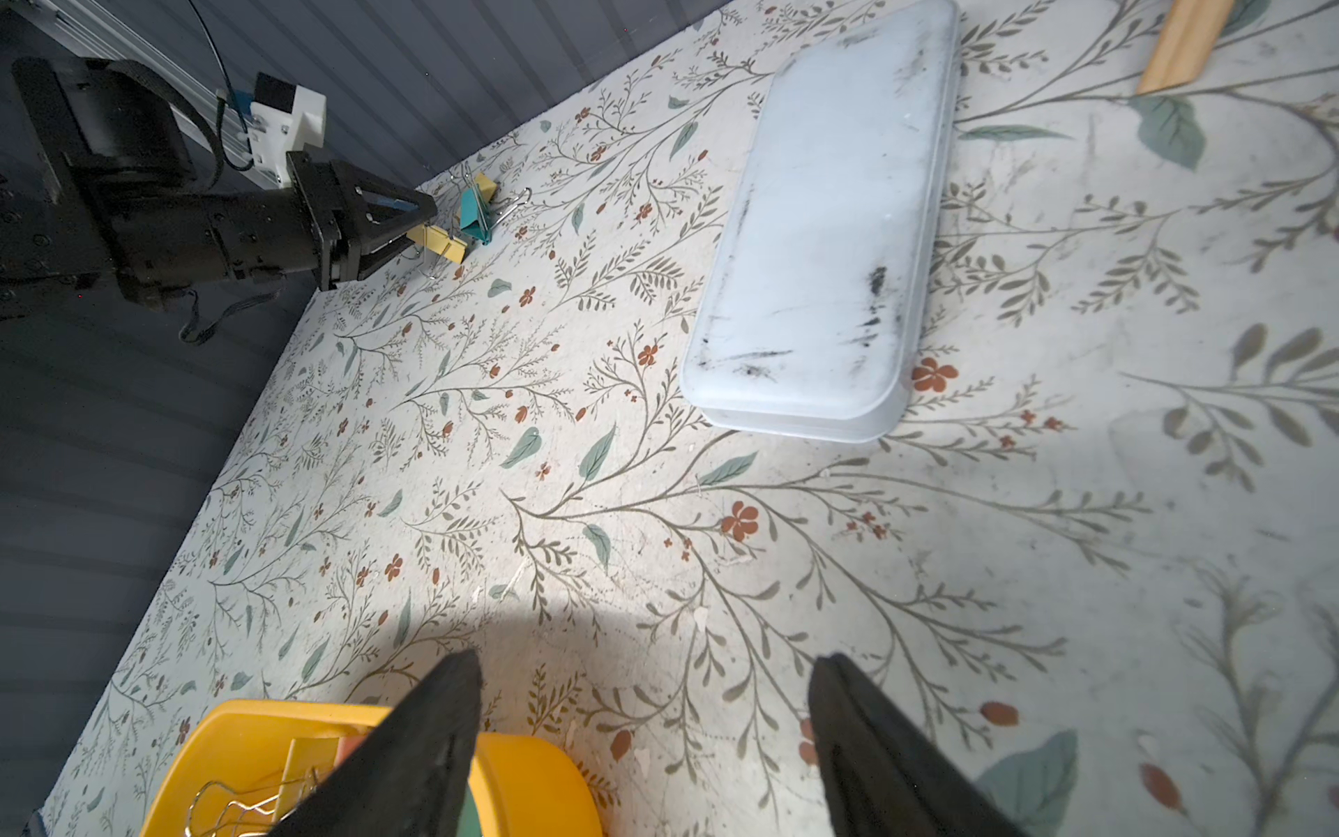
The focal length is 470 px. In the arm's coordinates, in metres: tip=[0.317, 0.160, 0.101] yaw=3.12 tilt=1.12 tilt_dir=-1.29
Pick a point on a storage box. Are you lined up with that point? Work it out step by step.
Storage box: pixel (536, 776)
Spot straight below the gripper: (790, 700)
Error right in the image ≈ -0.078 m
Error up in the image ≈ -0.021 m
Image right, in the arm's axes = (cos(yaw), sin(yaw)) = (cos(3.12), sin(3.12)) = (-1.000, 0.022)
Image up, in the arm's axes = (-sin(yaw), cos(yaw)) = (-0.022, -1.000)
Move = error right × image right + error up × image up = -0.078 × (-1.000, 0.022) + (-0.021) × (-0.022, -1.000) = (0.078, 0.019) m
Target = tip + move = (0.317, 0.160) + (0.078, 0.019) = (0.395, 0.179) m
Length of the move = √(0.078² + 0.019²) = 0.080 m
Lined up (within 0.02 m)? 0.080 ≥ 0.02, so no
